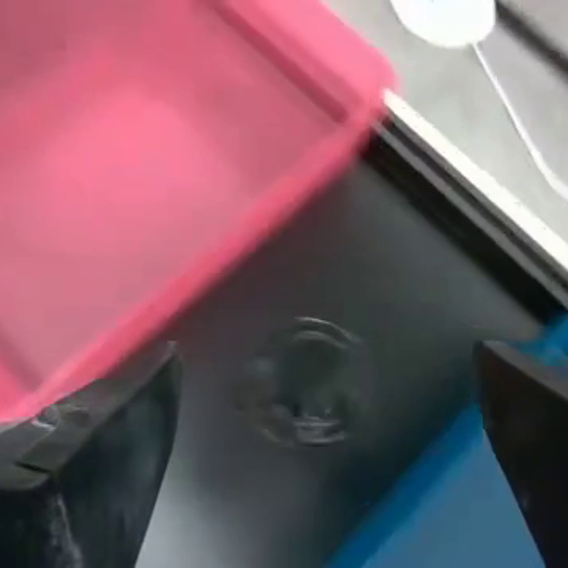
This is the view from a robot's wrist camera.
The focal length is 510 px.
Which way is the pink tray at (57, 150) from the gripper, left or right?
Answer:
Easy: left.
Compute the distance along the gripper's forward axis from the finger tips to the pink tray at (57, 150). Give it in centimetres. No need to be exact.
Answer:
Something like 21 cm.
